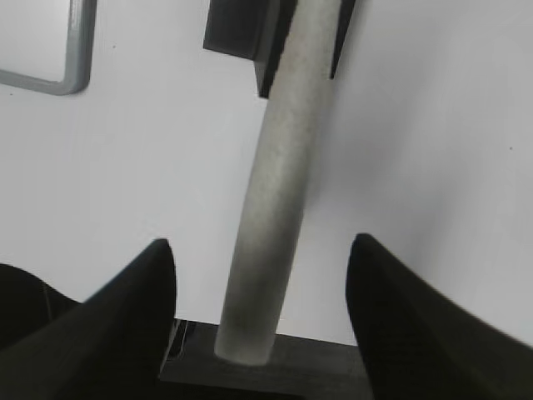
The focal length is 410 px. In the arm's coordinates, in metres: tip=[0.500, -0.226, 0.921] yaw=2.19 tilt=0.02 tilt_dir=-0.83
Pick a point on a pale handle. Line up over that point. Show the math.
Pale handle: at (279, 184)
Going straight down, the gripper lands at: (264, 270)
Gap right in the picture ≈ 0.004 m
Gap up in the picture ≈ 0.028 m
Picture right, in the arm's axes = (cos(yaw), sin(yaw)) = (cos(2.19), sin(2.19)) = (-0.580, 0.814)
Picture up, in the arm's axes = (-sin(yaw), cos(yaw)) = (-0.814, -0.580)
Move = gap right * picture right + gap up * picture up = 0.004 * (-0.580, 0.814) + 0.028 * (-0.814, -0.580) = (-0.025, -0.013) m
Goal = tip + move = (0.500, -0.226) + (-0.025, -0.013) = (0.475, -0.239) m
Distance to move = sqrt((-0.025)^2 + (-0.013)^2) = 0.028 m
Lined up already (within 0.02 m)? 0.028 >= 0.02, so no
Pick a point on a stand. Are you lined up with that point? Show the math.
Stand: at (242, 25)
Going straight down, the gripper lands at: (264, 270)
Gap right in the picture ≈ -0.012 m
Gap up in the picture ≈ 0.059 m
Picture right, in the arm's axes = (cos(yaw), sin(yaw)) = (cos(2.19), sin(2.19)) = (-0.580, 0.814)
Picture up, in the arm's axes = (-sin(yaw), cos(yaw)) = (-0.814, -0.580)
Move = gap right * picture right + gap up * picture up = -0.012 * (-0.580, 0.814) + 0.059 * (-0.814, -0.580) = (-0.041, -0.044) m
Goal = tip + move = (0.500, -0.226) + (-0.041, -0.044) = (0.459, -0.270) m
Distance to move = sqrt((-0.041)^2 + (-0.044)^2) = 0.060 m
Lined up (within 0.02 m)? 0.060 >= 0.02, so no
